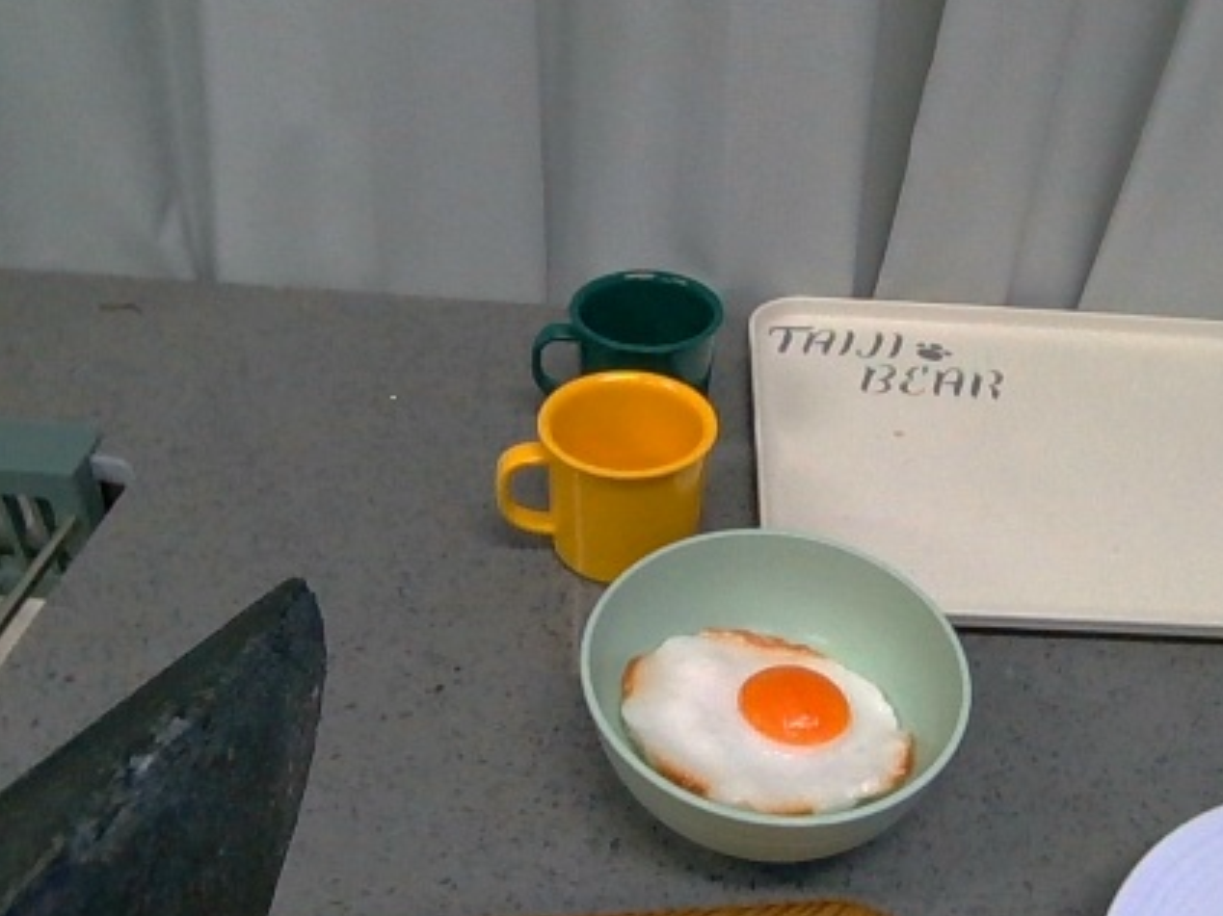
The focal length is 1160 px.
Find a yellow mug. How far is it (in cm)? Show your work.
Position in the image: (623, 440)
Endpoints: (556, 547), (683, 386)
Size in the image = √((683 - 556)² + (547 - 386)²) = 205 px
True size ≈ 9.1 cm
Distance from the camera = focal length · true size / size in the image = 1160 · 9.1 / 205 = 51.5 cm
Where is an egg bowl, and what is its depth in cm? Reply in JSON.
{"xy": [790, 585], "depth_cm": 46.1}
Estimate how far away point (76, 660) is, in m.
0.462
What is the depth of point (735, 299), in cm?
72.2
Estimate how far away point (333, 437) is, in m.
0.599
